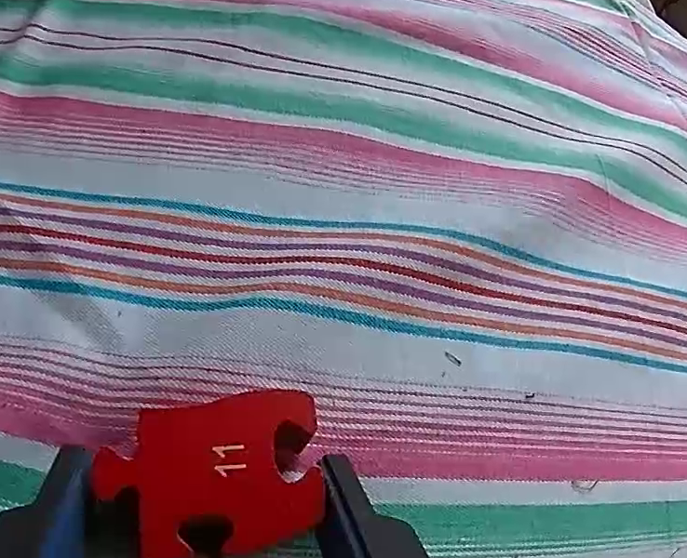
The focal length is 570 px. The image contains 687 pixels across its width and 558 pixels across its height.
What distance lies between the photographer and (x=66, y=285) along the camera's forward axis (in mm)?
129

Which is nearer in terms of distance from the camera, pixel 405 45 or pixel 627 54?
pixel 405 45

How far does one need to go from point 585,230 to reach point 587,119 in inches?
2.93

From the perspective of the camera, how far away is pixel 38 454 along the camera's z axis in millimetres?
106

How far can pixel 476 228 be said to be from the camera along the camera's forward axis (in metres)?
0.180

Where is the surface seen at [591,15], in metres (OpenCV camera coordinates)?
(0.168, -0.165, 0.315)

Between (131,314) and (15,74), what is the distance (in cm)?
10.4

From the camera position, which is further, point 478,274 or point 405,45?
point 405,45

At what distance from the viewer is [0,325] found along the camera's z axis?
0.118m

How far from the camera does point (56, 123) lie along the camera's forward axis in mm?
156

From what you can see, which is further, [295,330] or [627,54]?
[627,54]

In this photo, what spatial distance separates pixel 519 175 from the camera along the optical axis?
20.2 centimetres

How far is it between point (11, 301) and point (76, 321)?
18 millimetres

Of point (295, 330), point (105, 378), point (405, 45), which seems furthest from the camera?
point (405, 45)

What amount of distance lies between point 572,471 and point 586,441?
11 mm

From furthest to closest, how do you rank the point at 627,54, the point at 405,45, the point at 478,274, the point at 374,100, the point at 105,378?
the point at 627,54, the point at 405,45, the point at 374,100, the point at 478,274, the point at 105,378

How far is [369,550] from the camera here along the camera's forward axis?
0.289ft

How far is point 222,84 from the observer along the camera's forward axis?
184 millimetres

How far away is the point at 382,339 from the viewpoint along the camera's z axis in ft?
0.485

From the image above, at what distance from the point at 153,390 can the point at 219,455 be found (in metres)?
0.027

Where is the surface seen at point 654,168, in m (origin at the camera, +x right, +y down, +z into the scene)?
(0.151, -0.052, 0.240)

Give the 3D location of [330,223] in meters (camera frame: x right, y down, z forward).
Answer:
(-0.003, -0.016, 0.164)

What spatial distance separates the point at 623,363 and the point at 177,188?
149 mm
